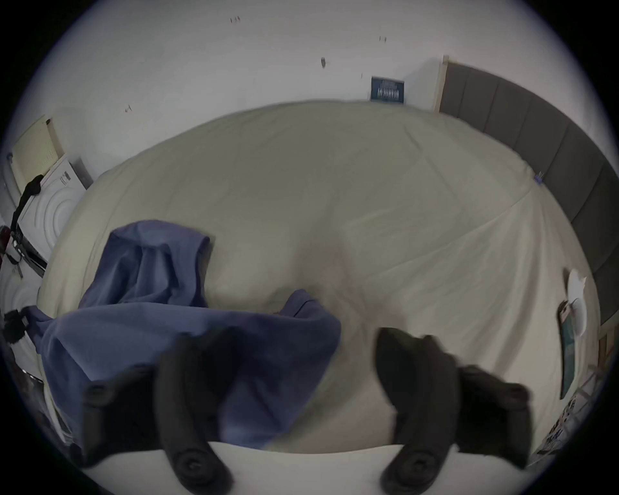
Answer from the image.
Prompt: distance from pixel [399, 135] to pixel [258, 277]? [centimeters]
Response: 38.8

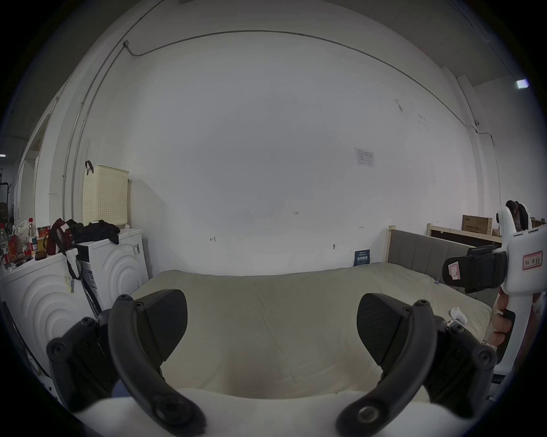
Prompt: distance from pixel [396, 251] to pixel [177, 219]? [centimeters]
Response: 187.9

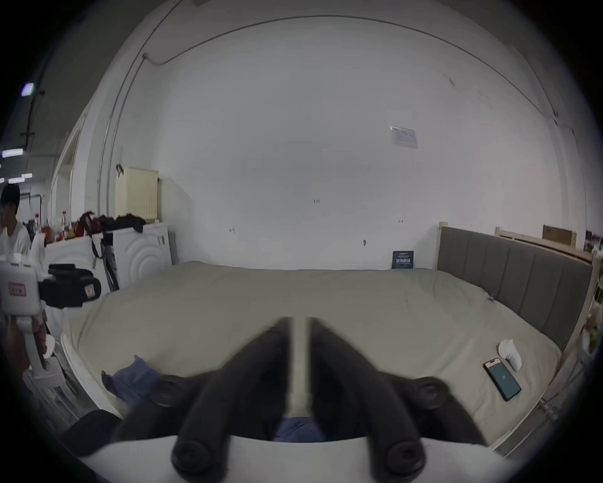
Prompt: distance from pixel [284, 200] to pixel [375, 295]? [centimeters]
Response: 84.4

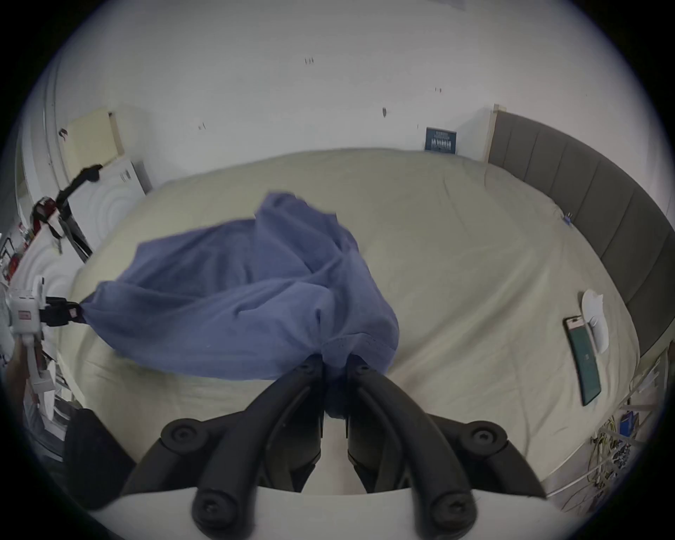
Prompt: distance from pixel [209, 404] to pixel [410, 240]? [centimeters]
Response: 37.9

